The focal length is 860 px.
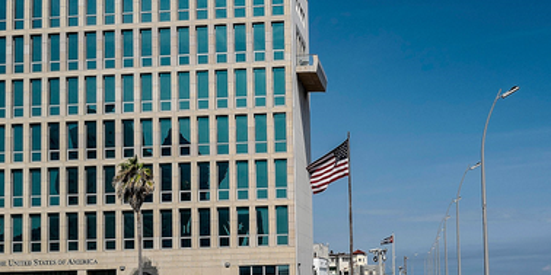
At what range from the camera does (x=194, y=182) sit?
63554mm

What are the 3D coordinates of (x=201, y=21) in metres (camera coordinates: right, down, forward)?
(-5.60, -8.85, 64.96)

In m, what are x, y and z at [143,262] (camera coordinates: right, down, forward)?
(-9.73, 9.25, 62.93)

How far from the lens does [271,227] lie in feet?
205

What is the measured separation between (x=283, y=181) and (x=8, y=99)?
2211cm

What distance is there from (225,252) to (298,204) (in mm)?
6592

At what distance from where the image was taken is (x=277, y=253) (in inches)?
2453

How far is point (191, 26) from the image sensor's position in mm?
64926

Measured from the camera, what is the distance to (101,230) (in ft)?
208

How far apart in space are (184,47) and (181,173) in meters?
9.66

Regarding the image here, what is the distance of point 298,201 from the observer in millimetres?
64369

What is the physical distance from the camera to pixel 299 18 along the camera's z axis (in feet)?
232

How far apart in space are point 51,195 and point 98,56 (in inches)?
442

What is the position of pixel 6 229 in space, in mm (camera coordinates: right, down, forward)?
(-20296, 6933, 63967)

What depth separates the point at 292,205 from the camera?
2463 inches

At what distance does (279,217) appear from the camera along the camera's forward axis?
62.9 metres

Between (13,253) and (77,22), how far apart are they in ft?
60.2

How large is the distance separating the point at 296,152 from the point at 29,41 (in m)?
22.3
